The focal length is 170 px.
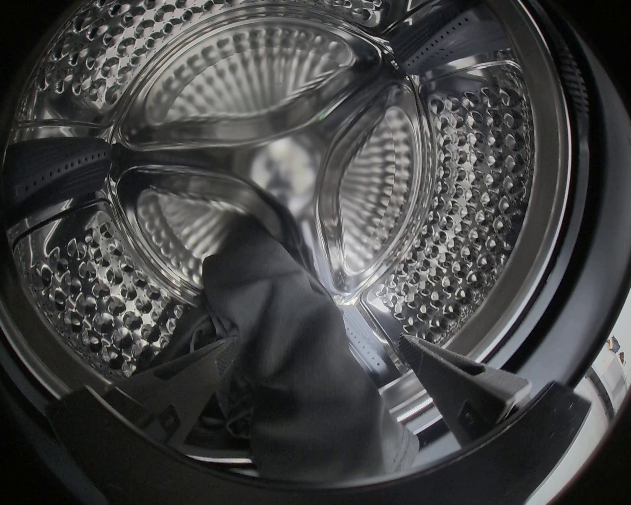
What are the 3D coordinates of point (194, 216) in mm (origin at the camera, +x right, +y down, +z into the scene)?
(-171, -50, 207)

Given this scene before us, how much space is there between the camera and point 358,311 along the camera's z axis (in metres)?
0.289

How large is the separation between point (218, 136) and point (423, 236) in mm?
336

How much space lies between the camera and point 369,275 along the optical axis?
319mm

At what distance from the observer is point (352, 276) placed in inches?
12.18

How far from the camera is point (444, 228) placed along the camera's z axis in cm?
23.0

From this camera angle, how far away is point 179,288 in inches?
9.03

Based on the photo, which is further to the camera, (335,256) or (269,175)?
(335,256)

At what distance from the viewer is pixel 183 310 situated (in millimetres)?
214

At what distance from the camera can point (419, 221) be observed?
0.279 metres

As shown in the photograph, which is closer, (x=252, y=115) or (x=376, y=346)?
(x=252, y=115)

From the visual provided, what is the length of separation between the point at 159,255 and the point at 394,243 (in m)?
0.404

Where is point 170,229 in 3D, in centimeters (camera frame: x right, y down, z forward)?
(-21.3, -3.2, 20.4)

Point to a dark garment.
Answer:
(297, 369)

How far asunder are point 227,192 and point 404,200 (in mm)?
300

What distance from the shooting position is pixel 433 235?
24.9 cm

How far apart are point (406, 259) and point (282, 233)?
0.219m

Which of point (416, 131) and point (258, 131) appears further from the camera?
point (416, 131)
